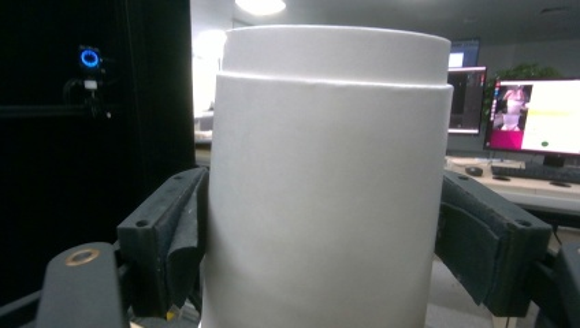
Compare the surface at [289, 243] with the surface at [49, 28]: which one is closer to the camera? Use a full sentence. Comparing the surface at [289, 243] with the surface at [49, 28], the nearer to the camera is the surface at [289, 243].
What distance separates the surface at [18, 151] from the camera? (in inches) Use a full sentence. From the lens, the surface at [18, 151] is about 43.9 inches away.
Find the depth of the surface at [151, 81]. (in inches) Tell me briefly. The surface at [151, 81] sits 50.6 inches from the camera.
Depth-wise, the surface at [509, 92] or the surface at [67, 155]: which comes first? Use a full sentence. Checking the surface at [509, 92] against the surface at [67, 155], the one with less depth is the surface at [67, 155].
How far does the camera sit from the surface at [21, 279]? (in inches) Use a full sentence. The camera sees the surface at [21, 279] at a depth of 45.2 inches.
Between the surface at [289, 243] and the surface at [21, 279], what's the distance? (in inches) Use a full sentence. The segment joining the surface at [289, 243] and the surface at [21, 279] has a length of 61.7 inches.
